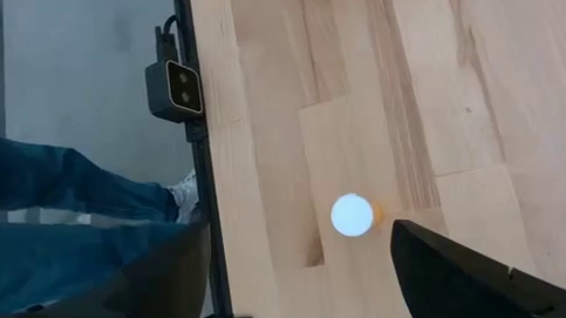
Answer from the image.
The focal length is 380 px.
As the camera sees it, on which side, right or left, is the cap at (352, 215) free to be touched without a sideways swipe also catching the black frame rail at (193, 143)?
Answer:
Right.
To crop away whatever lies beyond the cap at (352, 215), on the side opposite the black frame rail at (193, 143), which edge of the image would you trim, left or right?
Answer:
Right.
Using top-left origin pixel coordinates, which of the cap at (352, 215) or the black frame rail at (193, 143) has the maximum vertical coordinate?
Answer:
The cap.
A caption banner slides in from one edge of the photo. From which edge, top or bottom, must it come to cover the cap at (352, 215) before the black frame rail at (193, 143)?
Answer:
Bottom.
